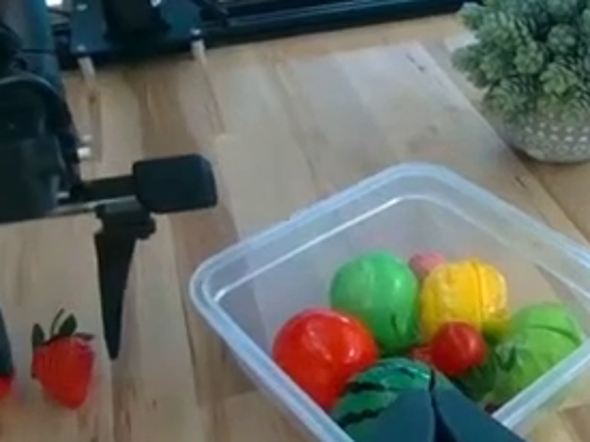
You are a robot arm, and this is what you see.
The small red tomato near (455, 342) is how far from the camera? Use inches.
~13.5 in.

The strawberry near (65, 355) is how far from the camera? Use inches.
~14.5 in.

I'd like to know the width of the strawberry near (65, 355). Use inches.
~1.2 in.

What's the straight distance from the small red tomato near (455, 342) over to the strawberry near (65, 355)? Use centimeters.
~20.4 cm.

